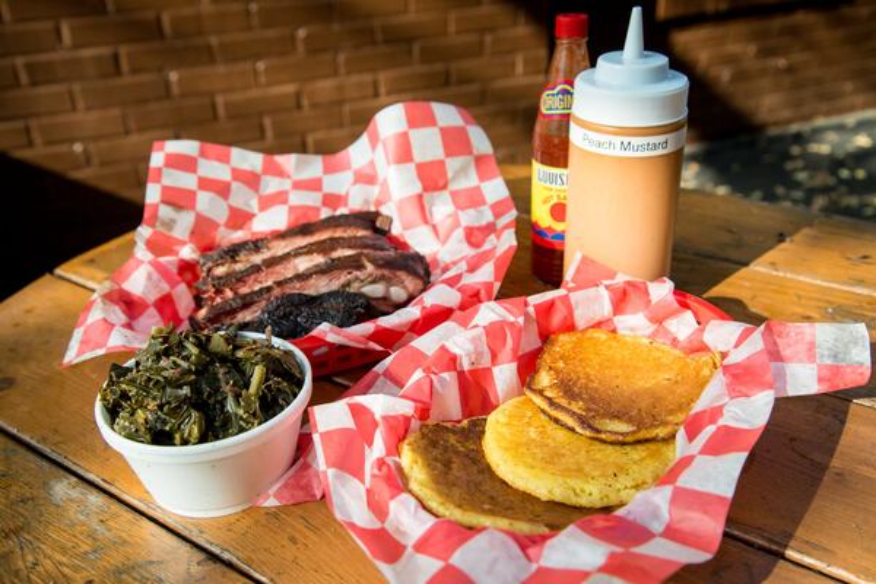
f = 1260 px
(1) Depth estimate for the hot sauce bottle @ [555, 148], please. Report lengths in inches. Format: JSON
Solution: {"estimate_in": 34.0}
(2) What's the distance to the pork rib @ [330, 276] from the camera position (inches)? Format: JSON
Solution: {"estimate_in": 34.0}
(3) What's the camera depth reading for the surface at [81, 475] (inches)? Format: JSON
Solution: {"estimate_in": 28.5}
(4) Estimate the real-world distance between the hot sauce bottle @ [555, 148] and the pork rib @ [330, 276]. Report lengths in inches. Format: JSON
Solution: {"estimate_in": 7.0}
(5) Camera-to-collard greens @ [199, 387] range (inches)? Format: JSON
Solution: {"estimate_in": 27.1}
